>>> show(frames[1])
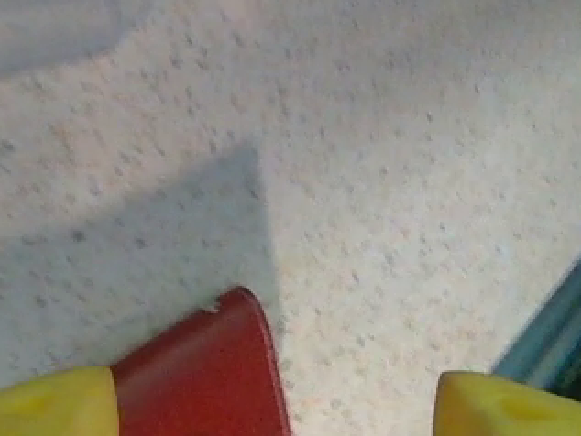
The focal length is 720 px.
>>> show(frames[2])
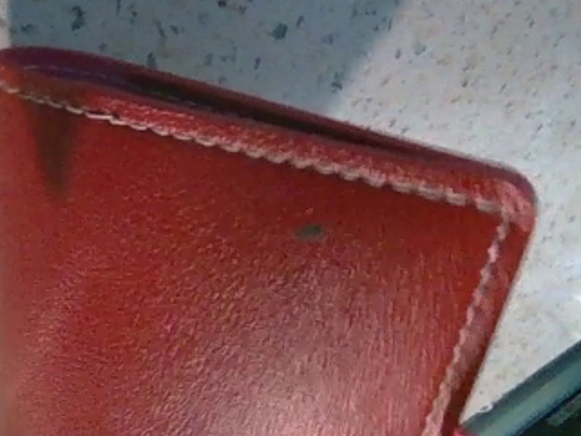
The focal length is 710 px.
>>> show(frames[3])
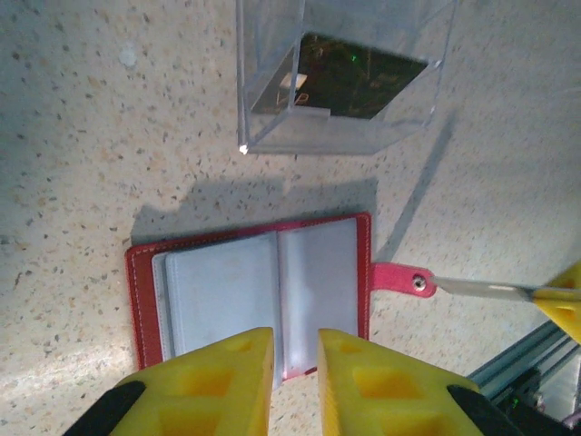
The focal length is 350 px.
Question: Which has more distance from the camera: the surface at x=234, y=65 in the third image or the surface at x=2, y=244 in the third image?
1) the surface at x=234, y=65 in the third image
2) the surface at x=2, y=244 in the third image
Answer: 1) the surface at x=234, y=65 in the third image

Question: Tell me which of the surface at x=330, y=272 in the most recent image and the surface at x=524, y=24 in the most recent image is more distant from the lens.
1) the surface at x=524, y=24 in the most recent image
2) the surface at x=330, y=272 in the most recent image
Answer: 1) the surface at x=524, y=24 in the most recent image

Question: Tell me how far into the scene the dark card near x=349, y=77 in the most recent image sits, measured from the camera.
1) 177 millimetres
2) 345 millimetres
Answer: 1) 177 millimetres

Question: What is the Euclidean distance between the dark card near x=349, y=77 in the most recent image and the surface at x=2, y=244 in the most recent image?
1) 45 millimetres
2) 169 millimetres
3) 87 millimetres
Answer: 2) 169 millimetres

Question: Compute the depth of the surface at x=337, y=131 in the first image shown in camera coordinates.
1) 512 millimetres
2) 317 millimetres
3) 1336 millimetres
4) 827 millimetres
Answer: 2) 317 millimetres

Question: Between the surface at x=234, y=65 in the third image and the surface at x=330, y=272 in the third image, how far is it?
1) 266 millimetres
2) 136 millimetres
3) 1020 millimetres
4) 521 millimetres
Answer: 2) 136 millimetres

